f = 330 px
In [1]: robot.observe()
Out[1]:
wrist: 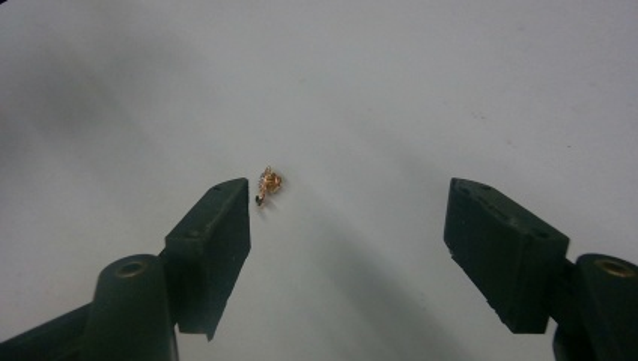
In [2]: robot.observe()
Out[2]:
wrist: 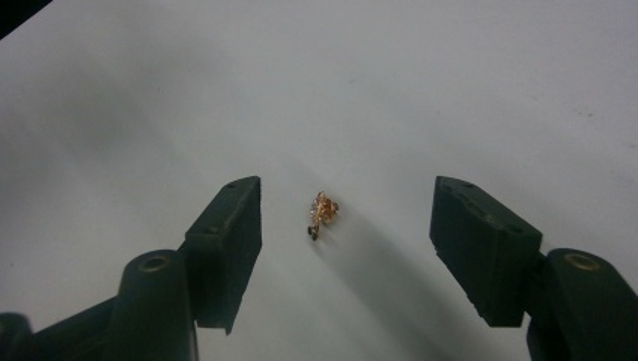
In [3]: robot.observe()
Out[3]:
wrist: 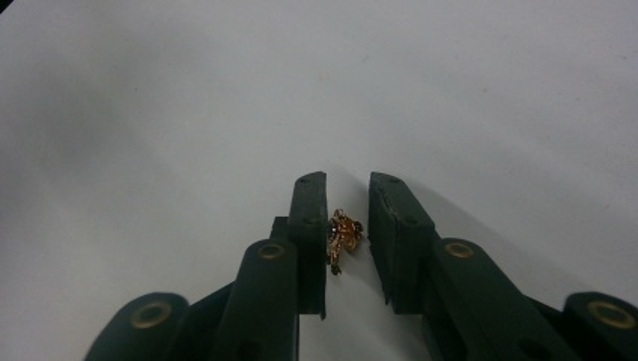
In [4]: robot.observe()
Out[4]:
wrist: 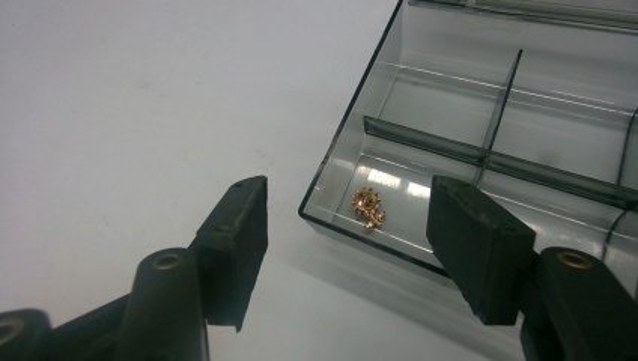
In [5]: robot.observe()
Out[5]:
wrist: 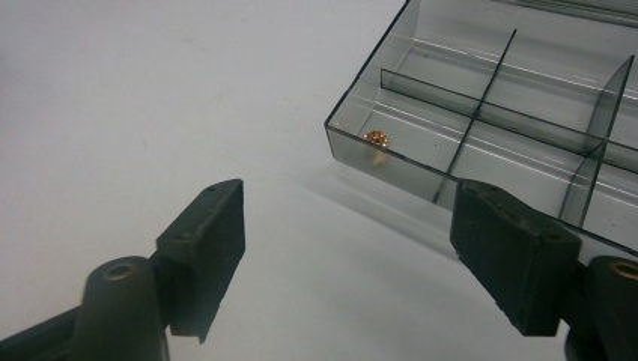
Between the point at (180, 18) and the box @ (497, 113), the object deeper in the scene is the point at (180, 18).
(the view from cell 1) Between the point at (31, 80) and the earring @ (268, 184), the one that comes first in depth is the earring @ (268, 184).
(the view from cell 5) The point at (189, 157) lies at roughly 22.1 cm from the camera.
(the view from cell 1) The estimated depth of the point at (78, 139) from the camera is 20.0 cm.
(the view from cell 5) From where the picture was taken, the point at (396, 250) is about 17.2 cm away.
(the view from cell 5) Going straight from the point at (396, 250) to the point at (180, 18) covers 27.4 cm.
